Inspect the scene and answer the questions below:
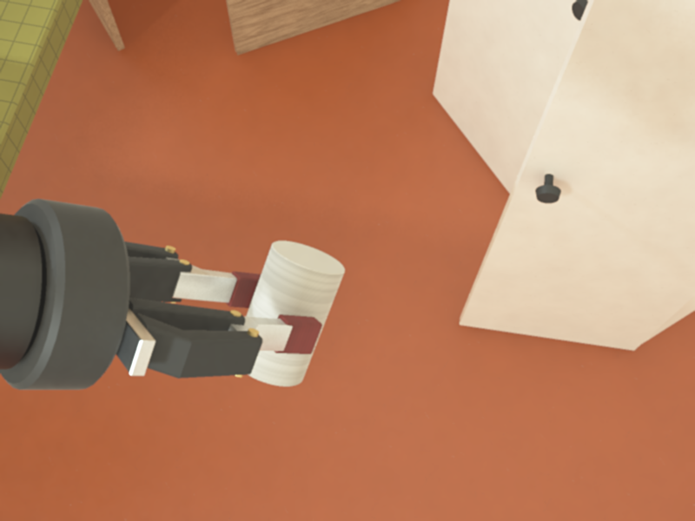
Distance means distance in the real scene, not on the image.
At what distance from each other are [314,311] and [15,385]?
5.05 inches

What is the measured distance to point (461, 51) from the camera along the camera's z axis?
1.374 metres

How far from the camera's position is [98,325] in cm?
28.9

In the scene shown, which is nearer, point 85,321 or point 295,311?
point 85,321

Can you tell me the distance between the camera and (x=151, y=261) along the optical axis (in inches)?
14.02

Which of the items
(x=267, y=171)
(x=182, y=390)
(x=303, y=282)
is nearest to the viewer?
(x=303, y=282)

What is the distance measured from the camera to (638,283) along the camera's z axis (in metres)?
1.124

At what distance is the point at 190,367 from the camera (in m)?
0.305

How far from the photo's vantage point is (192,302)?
4.558ft

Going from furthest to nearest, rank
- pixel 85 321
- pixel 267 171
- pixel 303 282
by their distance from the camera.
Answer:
pixel 267 171 > pixel 303 282 > pixel 85 321

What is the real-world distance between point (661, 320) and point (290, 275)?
100.1cm

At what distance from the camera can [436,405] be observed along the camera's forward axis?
52.14 inches

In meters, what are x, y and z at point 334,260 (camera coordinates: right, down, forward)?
(-0.006, 0.000, 0.386)

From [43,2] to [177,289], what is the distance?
1.101ft

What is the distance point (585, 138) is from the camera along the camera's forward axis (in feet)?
2.728

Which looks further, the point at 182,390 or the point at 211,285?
the point at 182,390

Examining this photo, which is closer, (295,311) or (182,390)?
(295,311)

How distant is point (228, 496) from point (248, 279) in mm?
955

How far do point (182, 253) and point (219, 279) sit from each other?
3.513 ft

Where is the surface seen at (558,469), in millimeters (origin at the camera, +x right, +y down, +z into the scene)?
(327, 324, 1287)

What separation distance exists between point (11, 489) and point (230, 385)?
0.363 m

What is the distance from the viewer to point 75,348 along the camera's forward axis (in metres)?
0.287

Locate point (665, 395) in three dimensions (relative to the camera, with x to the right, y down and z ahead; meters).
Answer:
(0.513, 0.218, 1.336)
